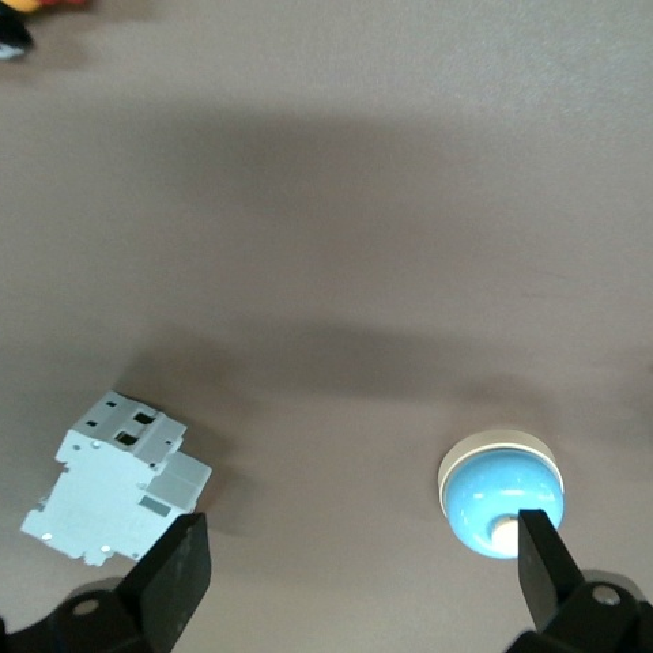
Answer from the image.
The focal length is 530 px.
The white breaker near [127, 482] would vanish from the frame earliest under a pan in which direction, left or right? right
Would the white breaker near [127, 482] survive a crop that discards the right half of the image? yes
